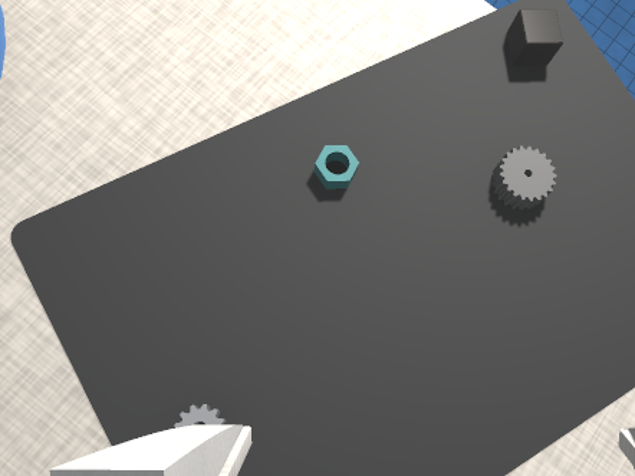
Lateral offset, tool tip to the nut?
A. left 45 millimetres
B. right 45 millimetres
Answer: A
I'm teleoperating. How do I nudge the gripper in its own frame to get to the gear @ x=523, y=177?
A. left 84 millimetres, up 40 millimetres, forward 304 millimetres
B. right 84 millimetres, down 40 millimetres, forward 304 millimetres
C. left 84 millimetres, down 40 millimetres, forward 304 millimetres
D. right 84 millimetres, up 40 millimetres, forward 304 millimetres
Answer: D
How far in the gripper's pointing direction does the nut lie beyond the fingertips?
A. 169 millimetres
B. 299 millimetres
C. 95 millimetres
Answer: B
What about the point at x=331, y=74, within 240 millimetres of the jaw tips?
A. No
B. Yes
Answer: A
